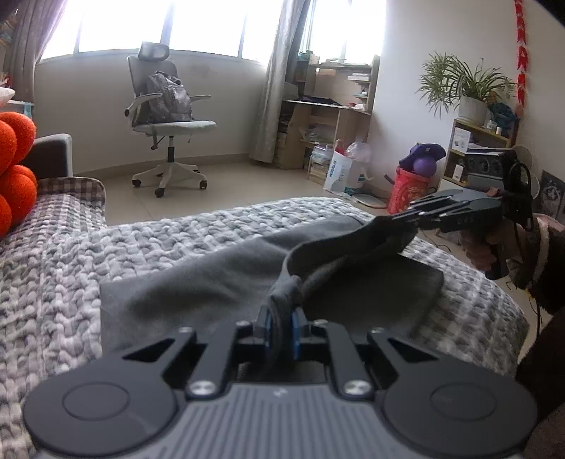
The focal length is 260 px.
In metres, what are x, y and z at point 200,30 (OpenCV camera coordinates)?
(-0.746, -2.063, 1.753)

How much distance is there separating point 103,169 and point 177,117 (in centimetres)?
88.5

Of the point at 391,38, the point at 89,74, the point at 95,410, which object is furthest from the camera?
the point at 391,38

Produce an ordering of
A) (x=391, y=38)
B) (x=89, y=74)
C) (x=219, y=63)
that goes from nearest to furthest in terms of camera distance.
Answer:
(x=89, y=74), (x=391, y=38), (x=219, y=63)

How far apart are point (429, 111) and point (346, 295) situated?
1994 mm

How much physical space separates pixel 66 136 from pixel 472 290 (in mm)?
1036

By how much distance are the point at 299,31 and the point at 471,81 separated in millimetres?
1932

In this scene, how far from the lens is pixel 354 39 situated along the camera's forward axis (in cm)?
199.7

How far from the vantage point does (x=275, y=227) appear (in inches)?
16.11

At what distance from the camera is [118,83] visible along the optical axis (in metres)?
1.543

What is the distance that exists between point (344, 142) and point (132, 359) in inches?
92.71

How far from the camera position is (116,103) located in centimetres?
162.2

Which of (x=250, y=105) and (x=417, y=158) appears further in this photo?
(x=250, y=105)

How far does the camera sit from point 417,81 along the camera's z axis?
5.104 ft

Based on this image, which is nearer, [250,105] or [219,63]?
[219,63]

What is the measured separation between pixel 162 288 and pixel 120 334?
2.28 inches

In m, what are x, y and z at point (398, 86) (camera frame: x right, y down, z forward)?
(0.981, -1.351, 1.715)

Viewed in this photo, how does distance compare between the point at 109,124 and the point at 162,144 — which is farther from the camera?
the point at 162,144

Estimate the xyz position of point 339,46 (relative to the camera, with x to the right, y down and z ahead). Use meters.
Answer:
(0.637, -2.172, 2.144)

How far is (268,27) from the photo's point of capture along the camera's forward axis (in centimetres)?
209.7

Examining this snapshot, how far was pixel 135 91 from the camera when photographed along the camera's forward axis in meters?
1.343

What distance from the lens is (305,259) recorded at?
0.724 ft

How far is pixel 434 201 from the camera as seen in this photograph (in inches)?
10.59
